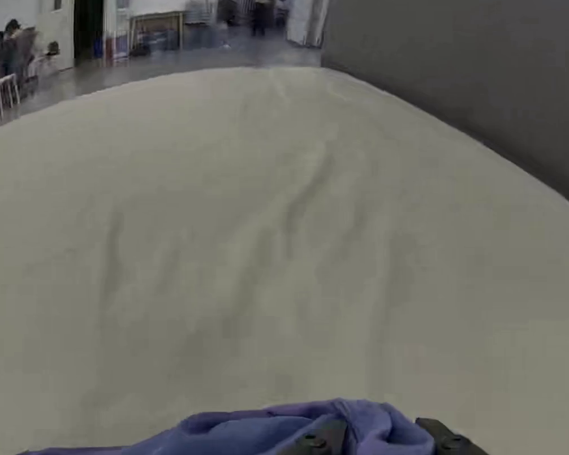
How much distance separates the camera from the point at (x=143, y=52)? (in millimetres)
roughly 5122 millimetres
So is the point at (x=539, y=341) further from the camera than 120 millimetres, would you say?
yes
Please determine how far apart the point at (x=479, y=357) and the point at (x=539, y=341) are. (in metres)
roughly 0.078 metres
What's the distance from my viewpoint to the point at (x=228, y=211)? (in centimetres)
roughly 35.9 centimetres
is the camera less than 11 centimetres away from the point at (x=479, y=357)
no
